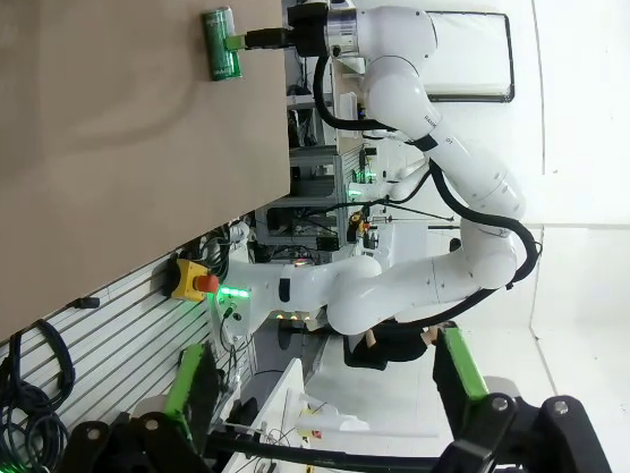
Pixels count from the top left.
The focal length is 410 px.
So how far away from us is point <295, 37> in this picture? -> 0.615 meters, roughly.
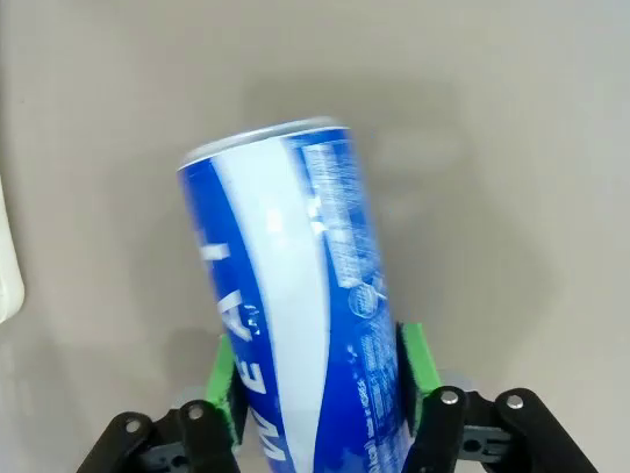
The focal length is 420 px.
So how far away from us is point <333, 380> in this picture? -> 0.108 meters, roughly.
